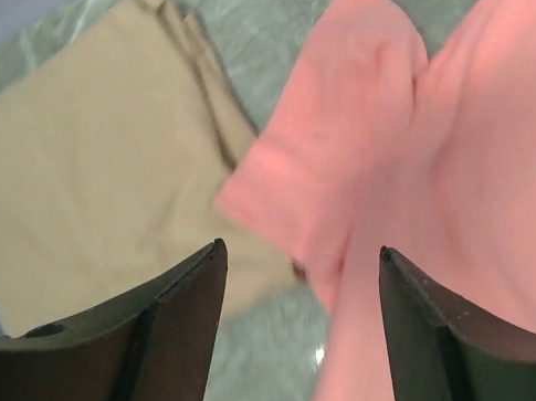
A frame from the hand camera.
how far from the pink cloth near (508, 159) are the gripper tips right now
Say it as you would aloud.
Answer:
Nineteen centimetres
